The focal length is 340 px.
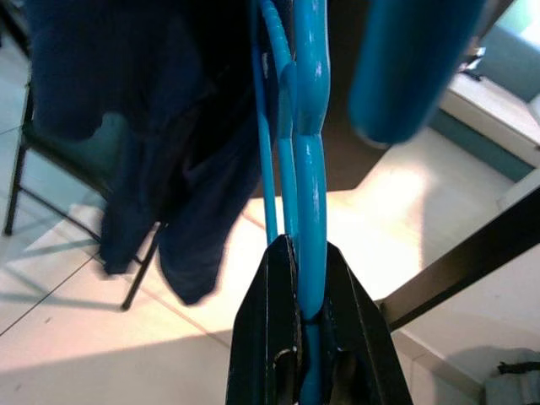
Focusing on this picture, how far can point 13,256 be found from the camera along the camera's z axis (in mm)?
881

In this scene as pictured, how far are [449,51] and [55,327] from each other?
3.230 feet

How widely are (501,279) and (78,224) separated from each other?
1.13 m

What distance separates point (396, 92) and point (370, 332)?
0.05 m

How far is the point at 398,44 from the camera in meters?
0.06

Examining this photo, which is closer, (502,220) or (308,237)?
(308,237)

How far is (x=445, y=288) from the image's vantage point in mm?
909

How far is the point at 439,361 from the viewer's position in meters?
0.99

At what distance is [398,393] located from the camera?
62mm

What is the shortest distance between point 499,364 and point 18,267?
129.8 cm

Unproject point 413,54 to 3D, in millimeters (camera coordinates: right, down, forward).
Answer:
(27, -26, 64)

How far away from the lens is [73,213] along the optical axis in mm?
1008

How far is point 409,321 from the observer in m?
0.97

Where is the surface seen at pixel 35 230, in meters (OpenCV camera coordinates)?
(-0.644, 0.100, 0.942)

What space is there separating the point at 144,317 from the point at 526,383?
0.96 metres

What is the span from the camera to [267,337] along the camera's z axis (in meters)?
0.07

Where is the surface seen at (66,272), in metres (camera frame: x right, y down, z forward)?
(-0.532, 0.207, 0.898)

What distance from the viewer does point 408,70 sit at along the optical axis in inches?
2.61

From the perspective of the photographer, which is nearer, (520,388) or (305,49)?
(305,49)

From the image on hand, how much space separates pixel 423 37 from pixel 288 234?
0.06 meters

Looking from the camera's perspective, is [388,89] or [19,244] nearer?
[388,89]
